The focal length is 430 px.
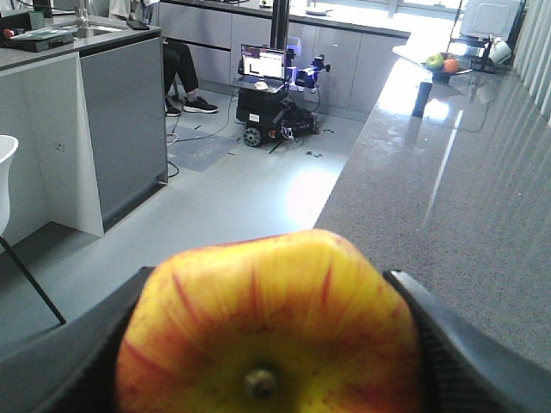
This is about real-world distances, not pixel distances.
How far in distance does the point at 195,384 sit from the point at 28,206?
2.33 m

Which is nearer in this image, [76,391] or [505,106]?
[76,391]

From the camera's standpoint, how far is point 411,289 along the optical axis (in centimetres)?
10.3

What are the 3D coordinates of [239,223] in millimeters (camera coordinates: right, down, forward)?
(-187, 172, 2385)

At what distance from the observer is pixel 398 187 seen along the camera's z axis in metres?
1.11

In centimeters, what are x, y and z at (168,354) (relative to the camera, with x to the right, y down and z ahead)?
(-2.0, 3.1, 8.3)

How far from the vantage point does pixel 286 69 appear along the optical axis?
124.14 inches

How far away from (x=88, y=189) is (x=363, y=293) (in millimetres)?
2163

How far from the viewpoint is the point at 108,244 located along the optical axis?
212.4 cm

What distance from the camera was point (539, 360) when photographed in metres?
0.66

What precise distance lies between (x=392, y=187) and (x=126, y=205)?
1675 millimetres

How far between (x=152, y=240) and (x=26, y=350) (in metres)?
2.19

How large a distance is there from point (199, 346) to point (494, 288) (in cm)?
84.5

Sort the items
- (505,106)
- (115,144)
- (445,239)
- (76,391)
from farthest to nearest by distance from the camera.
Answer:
(115,144) > (505,106) > (445,239) > (76,391)

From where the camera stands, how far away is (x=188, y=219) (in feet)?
7.79

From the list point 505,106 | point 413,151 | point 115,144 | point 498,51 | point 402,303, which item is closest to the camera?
point 402,303

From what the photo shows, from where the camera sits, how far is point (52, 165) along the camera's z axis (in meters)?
2.05

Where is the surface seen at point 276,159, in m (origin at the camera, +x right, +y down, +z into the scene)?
(0.027, -0.246, 3.144)

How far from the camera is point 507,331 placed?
2.314ft

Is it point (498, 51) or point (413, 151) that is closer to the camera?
point (413, 151)

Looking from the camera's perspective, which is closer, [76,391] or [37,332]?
[76,391]

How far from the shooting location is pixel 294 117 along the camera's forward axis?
11.268 ft

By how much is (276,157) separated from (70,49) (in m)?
1.72
